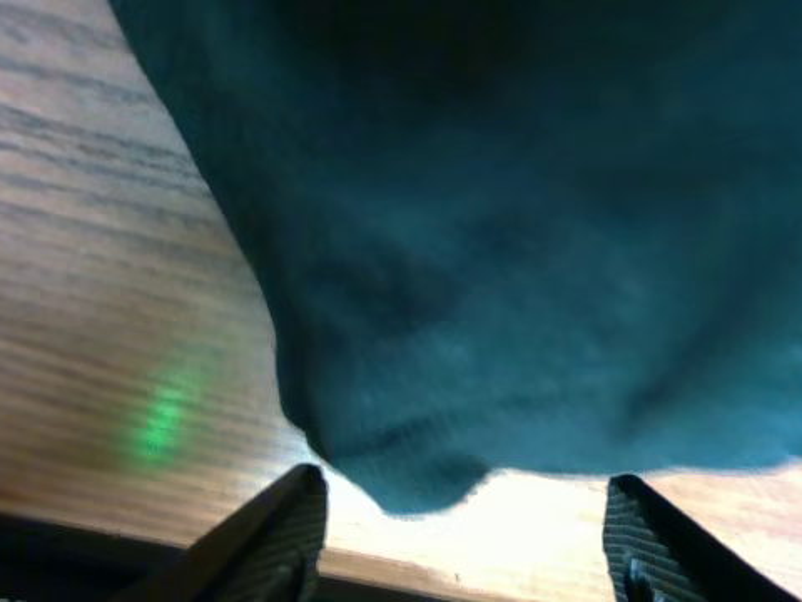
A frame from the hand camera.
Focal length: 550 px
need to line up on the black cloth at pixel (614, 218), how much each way 2.0 cm right, 5.0 cm up
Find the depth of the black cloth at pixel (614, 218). 7.3 cm
